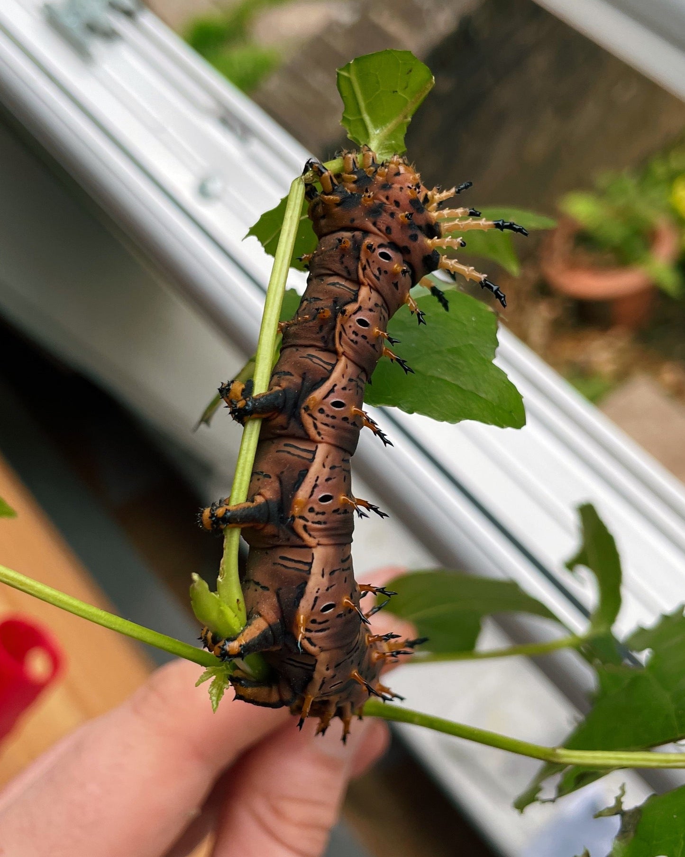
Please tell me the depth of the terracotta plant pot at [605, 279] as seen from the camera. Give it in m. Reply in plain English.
It's 1.56 metres away.
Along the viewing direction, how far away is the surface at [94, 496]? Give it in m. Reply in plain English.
Approximately 1.28 metres.
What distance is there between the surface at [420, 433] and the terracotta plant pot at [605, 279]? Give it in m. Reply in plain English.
~0.75 metres
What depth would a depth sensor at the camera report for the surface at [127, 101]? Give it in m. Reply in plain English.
0.98 metres.
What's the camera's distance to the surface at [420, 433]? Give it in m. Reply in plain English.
0.93 metres from the camera.
